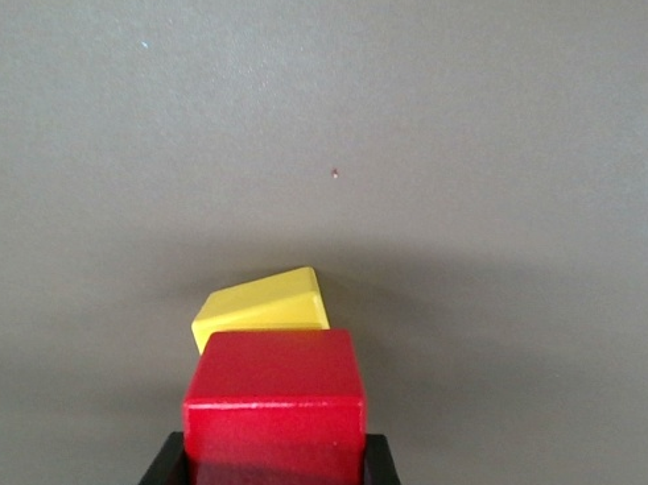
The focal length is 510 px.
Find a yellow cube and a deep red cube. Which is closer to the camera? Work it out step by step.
Yellow cube: pixel (264, 307), depth ≈ 19.3 cm
Deep red cube: pixel (275, 432), depth ≈ 14.5 cm
Depths: 14.5 < 19.3
Closer to the camera: deep red cube
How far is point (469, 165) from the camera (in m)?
0.227
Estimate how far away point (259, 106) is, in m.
0.218
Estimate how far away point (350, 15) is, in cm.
21.2
